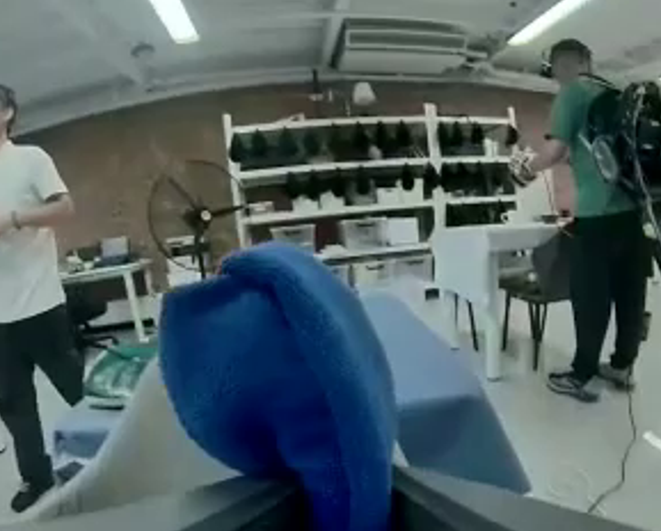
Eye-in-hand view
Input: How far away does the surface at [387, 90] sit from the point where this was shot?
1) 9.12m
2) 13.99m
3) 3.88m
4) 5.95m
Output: 3)
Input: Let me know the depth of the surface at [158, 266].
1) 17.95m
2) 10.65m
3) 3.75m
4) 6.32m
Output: 3)
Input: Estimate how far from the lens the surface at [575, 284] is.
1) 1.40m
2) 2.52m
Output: 1)
